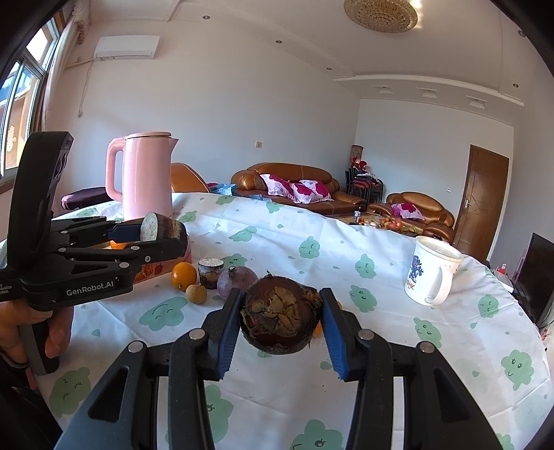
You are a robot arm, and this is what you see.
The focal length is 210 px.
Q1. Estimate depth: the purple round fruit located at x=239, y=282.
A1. 9.2 inches

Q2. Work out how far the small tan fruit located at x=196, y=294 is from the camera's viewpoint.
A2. 9.2 inches

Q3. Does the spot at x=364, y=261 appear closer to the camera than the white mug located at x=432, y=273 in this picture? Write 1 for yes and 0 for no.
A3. 0

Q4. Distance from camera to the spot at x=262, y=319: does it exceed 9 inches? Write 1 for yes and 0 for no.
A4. 0

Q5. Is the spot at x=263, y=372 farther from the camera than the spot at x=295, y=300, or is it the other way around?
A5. the spot at x=263, y=372

